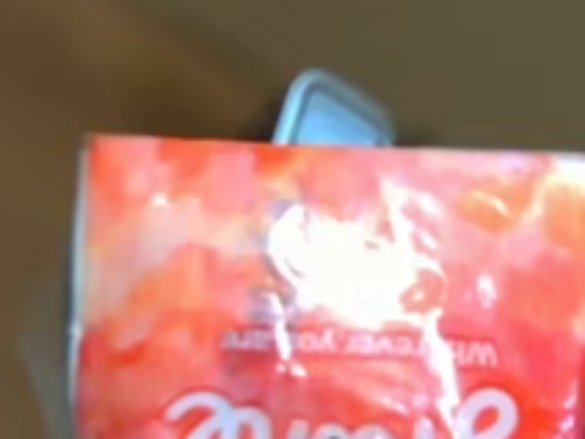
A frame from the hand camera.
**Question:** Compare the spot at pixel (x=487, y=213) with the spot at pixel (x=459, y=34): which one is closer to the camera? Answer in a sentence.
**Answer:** It looks like the spot at pixel (x=487, y=213) is nearer.

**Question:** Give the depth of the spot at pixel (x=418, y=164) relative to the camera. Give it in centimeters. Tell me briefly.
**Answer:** About 8.8 cm from the camera.

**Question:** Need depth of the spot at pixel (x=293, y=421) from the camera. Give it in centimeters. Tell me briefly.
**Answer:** 8.2 cm or so.

